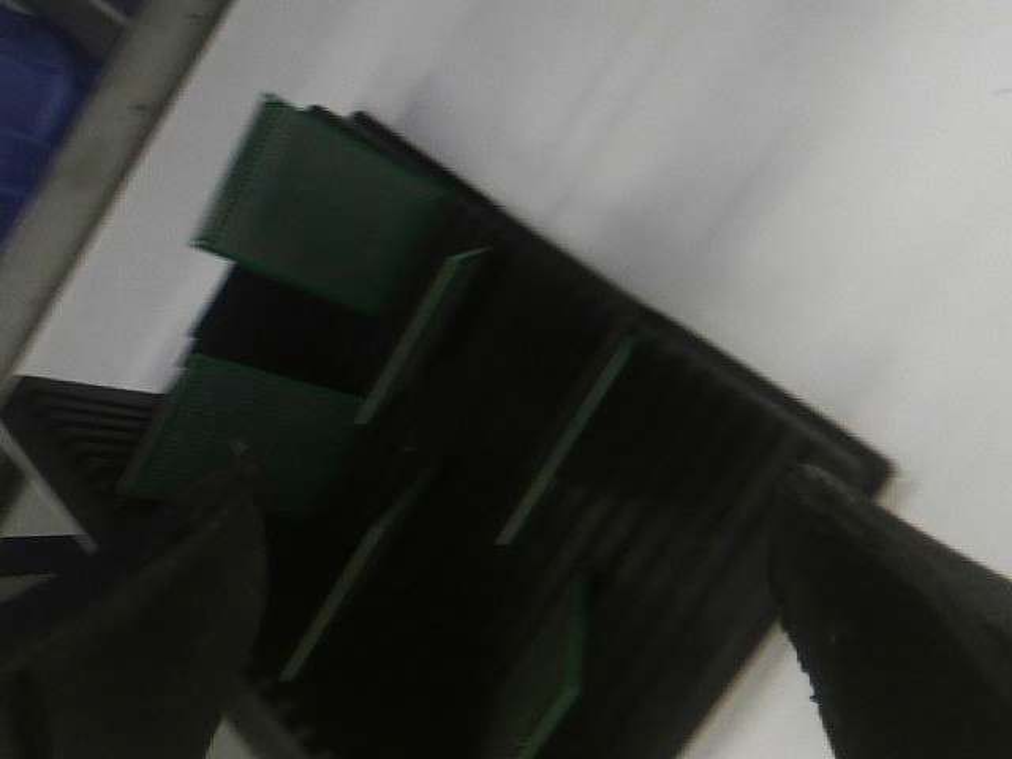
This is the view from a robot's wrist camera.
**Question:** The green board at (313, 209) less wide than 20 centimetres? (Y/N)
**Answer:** Y

